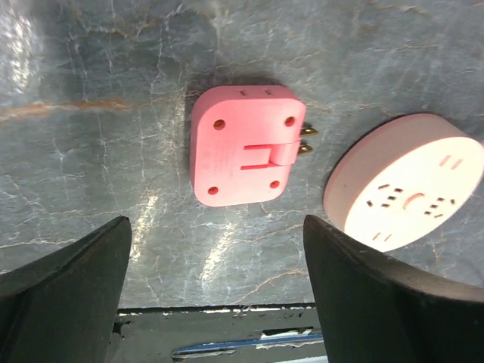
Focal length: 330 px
With the least rotation, the arm should get the round pink socket off the edge of the image. Should the camera yaw left or right?
left
For someone opposite the camera, to bring the red-pink plug closer to the round pink socket, should I say move it to your right or left?
left
